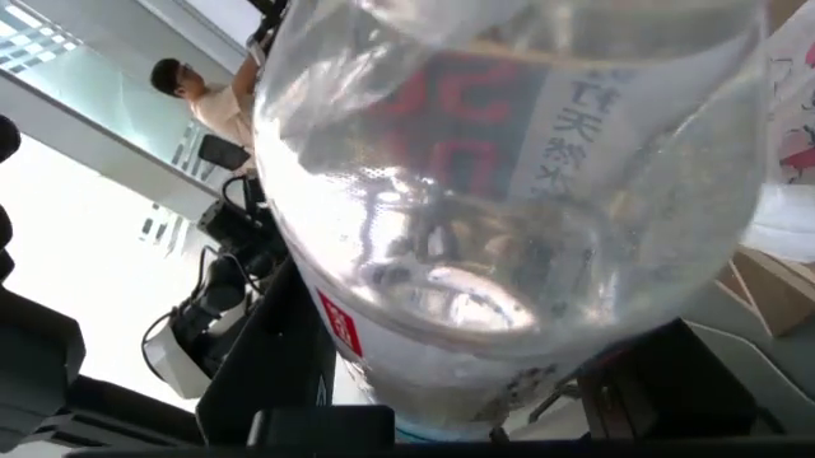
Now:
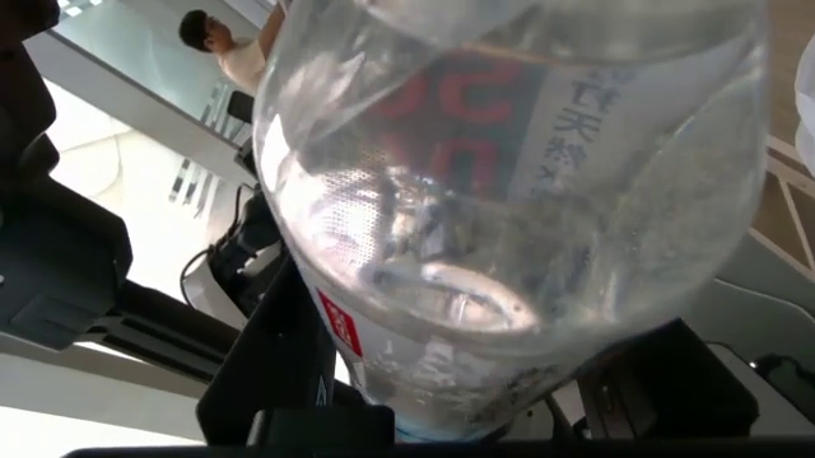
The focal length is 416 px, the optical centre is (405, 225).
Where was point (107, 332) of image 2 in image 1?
[56, 430]
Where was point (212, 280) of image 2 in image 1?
[174, 344]
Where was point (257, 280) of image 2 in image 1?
[223, 339]
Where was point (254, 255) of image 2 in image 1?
[217, 316]
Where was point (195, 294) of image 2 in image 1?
[157, 358]
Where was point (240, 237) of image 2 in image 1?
[203, 300]
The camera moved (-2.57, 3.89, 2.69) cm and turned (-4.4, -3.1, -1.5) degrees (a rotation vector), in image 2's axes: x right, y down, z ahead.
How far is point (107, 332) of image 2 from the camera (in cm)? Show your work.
Match in image 1: (56, 430)
Lens distortion: small
Corrected for the turn = (56, 430) rotated by (4.4, 3.1, 1.5) degrees = (99, 376)
Disparity in y = 376 - 332 = 44 px
Pixels from centre = 376 - 225 = 151 px
Depth = (focal length * move down - pixels from centre * move ahead) / disparity = (416 * 3.89 - 151 * 2.69) / 44 = (1618.24 - 406.19) / 44 = 1212.05 / 44 = 27.5 cm
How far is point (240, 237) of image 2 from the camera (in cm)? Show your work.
Match in image 1: (203, 300)
Lens distortion: small
Corrected for the turn = (203, 300) rotated by (4.4, 3.1, 1.5) degrees = (231, 261)
Disparity in y = 261 - 237 = 24 px
Pixels from centre = 261 - 225 = 36 px
Depth = (focal length * move down - pixels from centre * move ahead) / disparity = (416 * 3.89 - 36 * 2.69) / 24 = (1618.24 - 96.84) / 24 = 1521.4 / 24 = 63.4 cm
